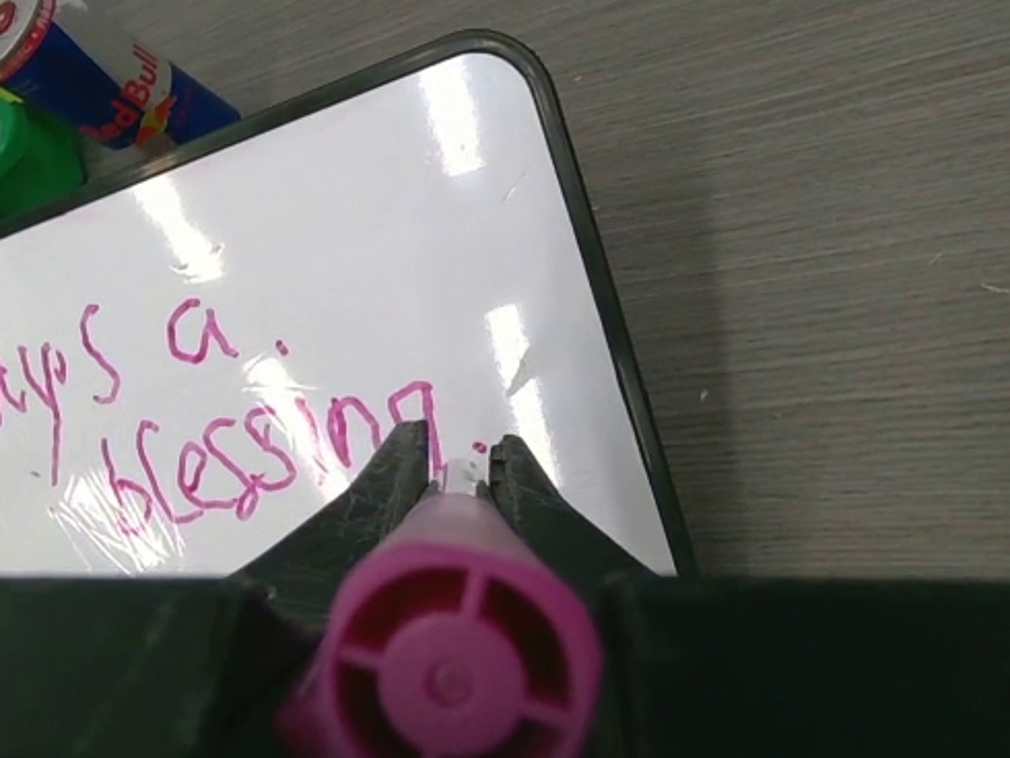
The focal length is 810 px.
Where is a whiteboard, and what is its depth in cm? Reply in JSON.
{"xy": [137, 384], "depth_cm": 25.7}
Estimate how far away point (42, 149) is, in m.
0.474
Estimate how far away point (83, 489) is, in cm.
27.3
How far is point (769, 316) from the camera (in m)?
0.283
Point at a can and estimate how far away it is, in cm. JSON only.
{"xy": [38, 40], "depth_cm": 32.4}
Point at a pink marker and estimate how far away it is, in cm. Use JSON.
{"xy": [444, 699], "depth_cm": 5.1}
